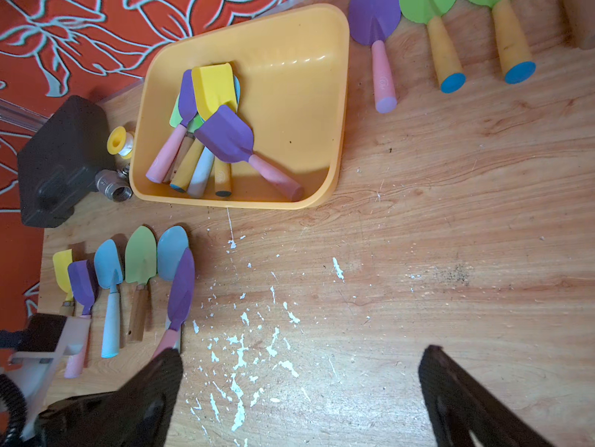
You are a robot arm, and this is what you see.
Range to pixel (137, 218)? Roughly 20.0 in.
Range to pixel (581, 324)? Roughly 9.3 in.
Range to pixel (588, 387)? Roughly 9.1 in.
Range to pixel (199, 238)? Roughly 17.2 in.
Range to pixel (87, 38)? Roughly 19.4 in.
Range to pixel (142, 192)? Roughly 16.0 in.
